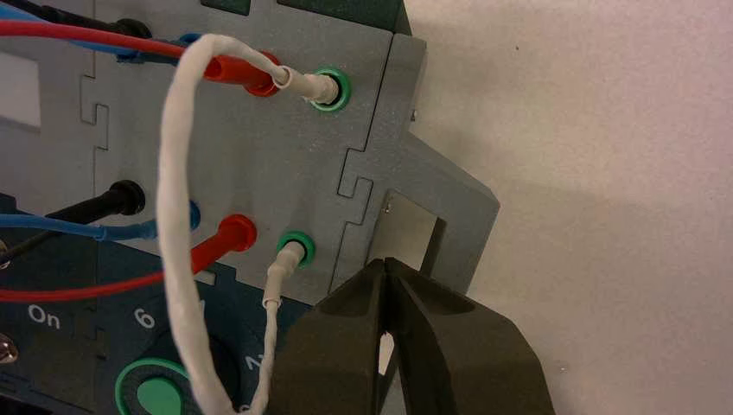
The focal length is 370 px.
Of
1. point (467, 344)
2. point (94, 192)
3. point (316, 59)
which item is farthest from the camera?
point (94, 192)

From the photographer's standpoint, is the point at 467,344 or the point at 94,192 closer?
the point at 467,344

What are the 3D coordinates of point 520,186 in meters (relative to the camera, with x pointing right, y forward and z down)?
(0.083, 0.191, -0.012)

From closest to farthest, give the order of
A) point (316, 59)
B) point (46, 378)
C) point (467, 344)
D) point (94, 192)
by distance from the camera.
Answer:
point (467, 344), point (316, 59), point (94, 192), point (46, 378)

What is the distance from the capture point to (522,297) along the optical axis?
0.681 feet

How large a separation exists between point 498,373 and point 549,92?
6.00 inches

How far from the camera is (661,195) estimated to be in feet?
0.590

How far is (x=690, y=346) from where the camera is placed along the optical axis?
7.79 inches

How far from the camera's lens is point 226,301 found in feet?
0.479

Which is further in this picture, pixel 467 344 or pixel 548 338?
pixel 548 338

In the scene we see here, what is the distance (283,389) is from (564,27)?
0.187 meters

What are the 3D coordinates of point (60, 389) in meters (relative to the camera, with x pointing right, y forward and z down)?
(-0.148, 0.180, 0.089)

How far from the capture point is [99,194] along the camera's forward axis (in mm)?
141

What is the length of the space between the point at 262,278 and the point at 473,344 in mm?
89

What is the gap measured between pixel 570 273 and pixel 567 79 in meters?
0.101

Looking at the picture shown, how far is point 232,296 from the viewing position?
145 millimetres

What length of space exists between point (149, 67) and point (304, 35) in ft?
0.181

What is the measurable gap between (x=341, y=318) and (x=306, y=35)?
0.274ft

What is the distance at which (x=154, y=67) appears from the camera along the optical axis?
0.123m

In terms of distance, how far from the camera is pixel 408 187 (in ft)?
0.394

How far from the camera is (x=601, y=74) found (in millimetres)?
170

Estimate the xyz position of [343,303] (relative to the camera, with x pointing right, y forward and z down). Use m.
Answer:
(-0.004, 0.096, 0.024)
